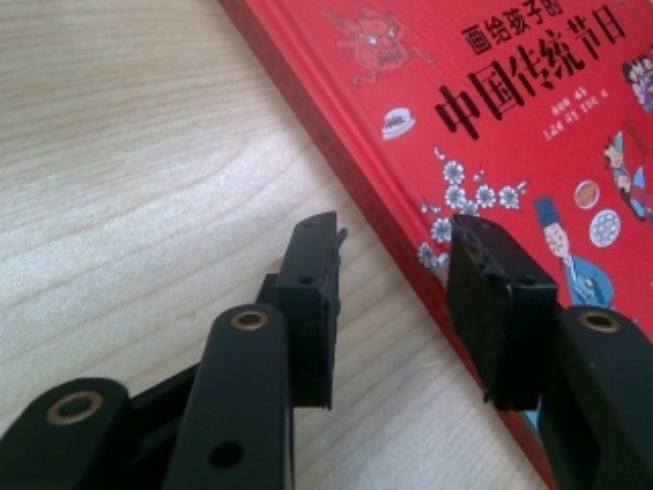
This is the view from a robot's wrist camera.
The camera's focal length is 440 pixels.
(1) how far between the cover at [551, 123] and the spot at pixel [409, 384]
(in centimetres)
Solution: 9.1 cm.
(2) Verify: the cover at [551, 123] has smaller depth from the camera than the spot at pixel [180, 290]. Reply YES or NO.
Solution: NO.
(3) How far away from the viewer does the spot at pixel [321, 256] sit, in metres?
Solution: 0.080 m.
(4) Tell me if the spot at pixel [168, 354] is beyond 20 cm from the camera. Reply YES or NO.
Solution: NO.
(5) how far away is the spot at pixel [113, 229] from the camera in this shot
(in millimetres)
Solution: 98 mm.
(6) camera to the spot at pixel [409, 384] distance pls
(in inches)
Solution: 4.5 in.
